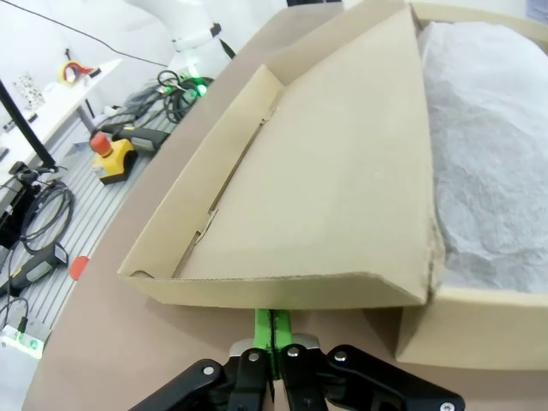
How far is point (47, 312) from where the picture was taken? (Unit: millimetres) Reply in plain English.
Answer: Measured from the camera, point (47, 312) is 452 mm away.
depth from camera for point (58, 30)
(Unit: millimetres) Reply in plain English.
Answer: The depth at point (58, 30) is 1730 mm.
What's the length of the vector from point (426, 40) to point (58, 30)? (Unit: millimetres) Reply in plain English.
Answer: A string stretched from point (426, 40) to point (58, 30) would measure 2694 mm.
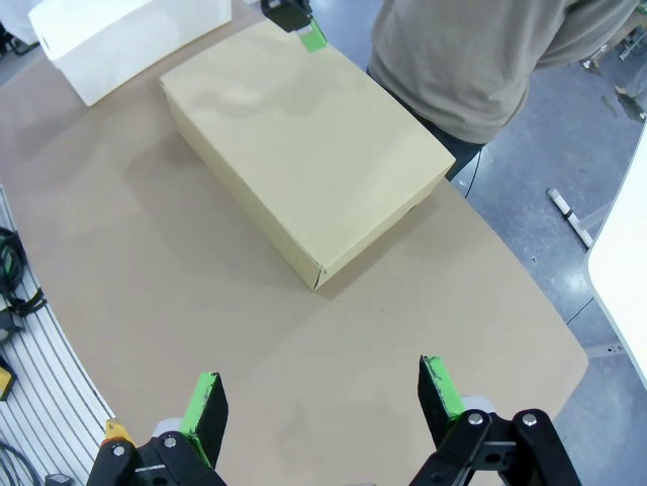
How far is point (197, 189) from where the picture was taken? (Unit: millimetres) Reply in plain English.
Answer: Measured from the camera, point (197, 189) is 509 mm away.
depth from camera for point (593, 126)
(Unit: millimetres) Reply in plain English.
Answer: The depth at point (593, 126) is 1878 mm.
What's the length of the vector from point (535, 185) to point (197, 189)? (Unit: millimetres) Reply in plain English.
Answer: A string stretched from point (535, 185) to point (197, 189) would measure 1732 mm.
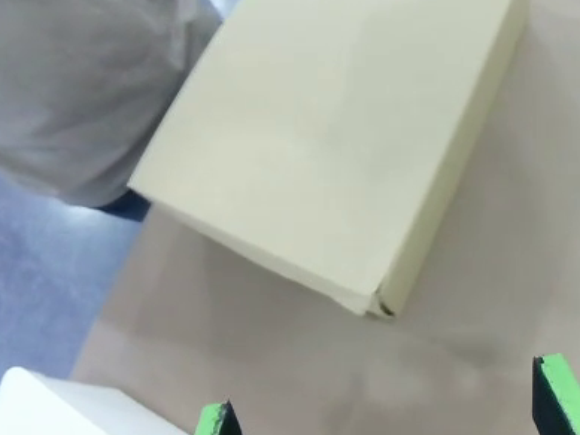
How far is point (45, 90) from where the picture was taken? (Unit: millimetres) Reply in plain English.
Answer: Measured from the camera, point (45, 90) is 557 mm away.
depth from camera for point (577, 408)
(Unit: millimetres) Reply in plain English.
Answer: The depth at point (577, 408) is 100 mm.
What's the length of the vector from point (577, 408) to point (72, 178)? (Unit: millimetres) Reply in plain English.
Answer: A string stretched from point (577, 408) to point (72, 178) would measure 697 mm.
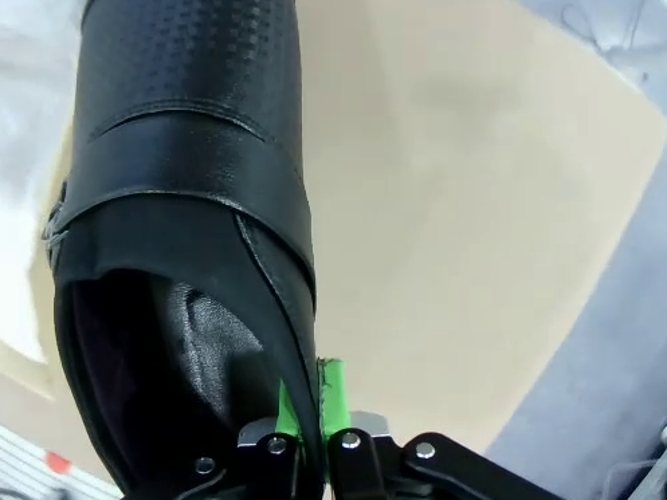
How far is point (134, 42) from where the picture was taken? (Unit: millimetres) Reply in plain English.
Answer: Measured from the camera, point (134, 42) is 111 mm away.
depth from camera for point (130, 44)
(Unit: millimetres) Reply in plain English.
Answer: The depth at point (130, 44) is 111 mm.
What's the length of the vector from point (592, 40) to point (581, 86)? (Unit: millimetres) Reply in plain English.
Answer: A string stretched from point (592, 40) to point (581, 86) would measure 1071 mm.
